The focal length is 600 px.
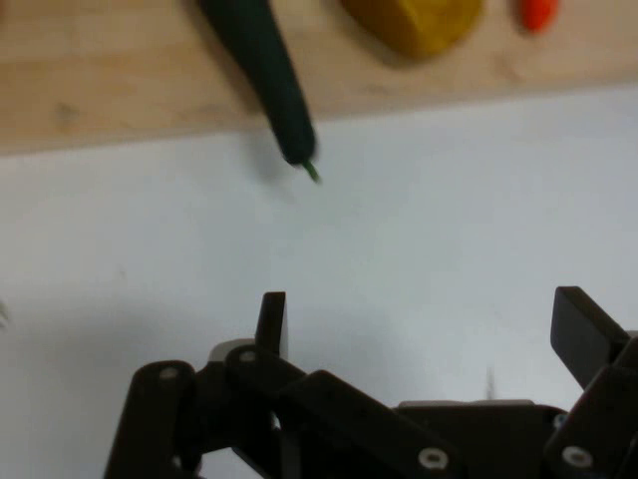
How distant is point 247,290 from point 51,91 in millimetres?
146

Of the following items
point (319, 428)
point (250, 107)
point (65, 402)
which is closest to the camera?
point (319, 428)

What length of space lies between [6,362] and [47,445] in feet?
0.145

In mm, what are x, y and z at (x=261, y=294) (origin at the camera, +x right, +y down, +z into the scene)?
(-29, 28, 304)

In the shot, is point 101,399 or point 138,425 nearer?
point 138,425

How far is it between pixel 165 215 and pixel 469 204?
0.158 metres

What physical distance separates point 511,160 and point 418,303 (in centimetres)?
9.4

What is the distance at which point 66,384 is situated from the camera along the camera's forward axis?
0.953 ft

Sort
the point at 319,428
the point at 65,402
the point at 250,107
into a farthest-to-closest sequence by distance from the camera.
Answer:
the point at 250,107
the point at 65,402
the point at 319,428

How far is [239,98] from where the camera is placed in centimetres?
32.2

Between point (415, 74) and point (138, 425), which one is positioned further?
point (415, 74)

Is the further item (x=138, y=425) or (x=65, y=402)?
(x=65, y=402)

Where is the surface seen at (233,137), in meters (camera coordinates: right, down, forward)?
(-0.045, -0.054, 0.320)

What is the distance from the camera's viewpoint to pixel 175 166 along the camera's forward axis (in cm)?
31.5

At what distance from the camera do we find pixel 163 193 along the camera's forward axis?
31.2cm

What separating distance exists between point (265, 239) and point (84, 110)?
116mm

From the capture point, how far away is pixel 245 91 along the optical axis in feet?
1.058

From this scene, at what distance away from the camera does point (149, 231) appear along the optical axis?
30.7cm

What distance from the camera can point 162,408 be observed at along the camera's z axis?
11.4 centimetres

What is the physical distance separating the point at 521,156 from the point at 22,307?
0.266m

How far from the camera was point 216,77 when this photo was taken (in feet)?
1.060

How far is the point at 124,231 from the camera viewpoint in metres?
0.307

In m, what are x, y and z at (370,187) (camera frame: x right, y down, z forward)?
(0.027, -0.027, 0.318)
